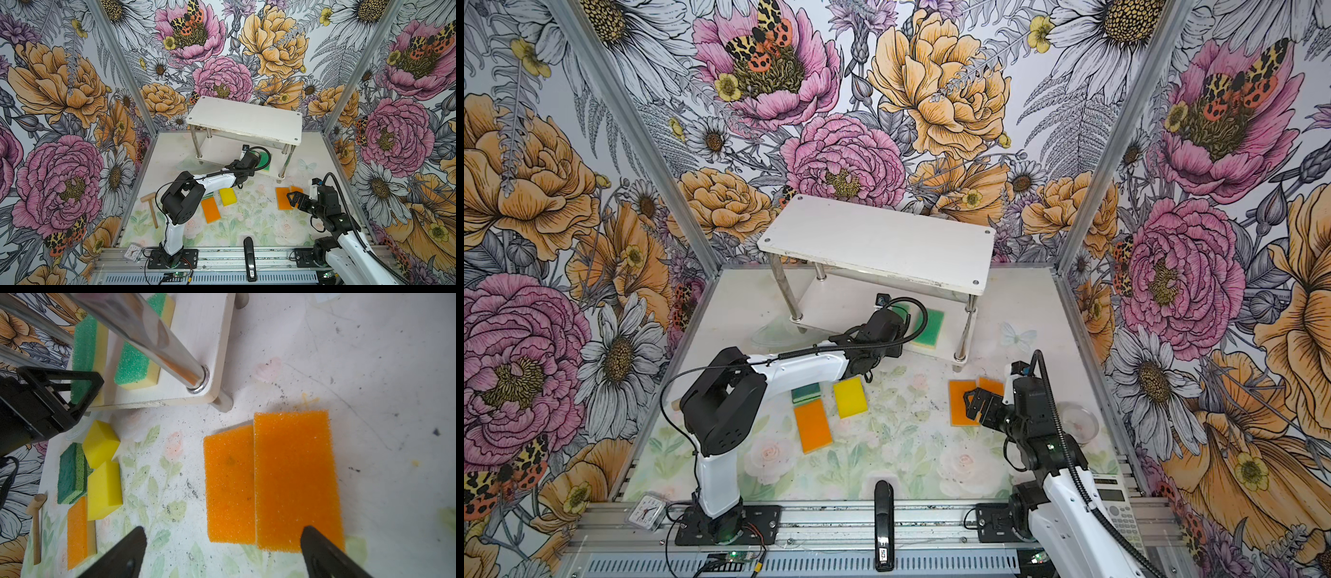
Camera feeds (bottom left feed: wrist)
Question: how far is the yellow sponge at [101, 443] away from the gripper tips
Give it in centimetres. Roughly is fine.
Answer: 34 centimetres

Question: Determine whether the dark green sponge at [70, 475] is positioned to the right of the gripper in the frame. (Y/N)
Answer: N

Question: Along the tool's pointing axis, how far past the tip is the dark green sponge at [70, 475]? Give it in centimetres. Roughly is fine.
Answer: 22 centimetres

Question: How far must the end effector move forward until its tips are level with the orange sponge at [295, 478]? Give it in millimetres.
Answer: 50 millimetres

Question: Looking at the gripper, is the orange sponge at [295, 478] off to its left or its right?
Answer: right

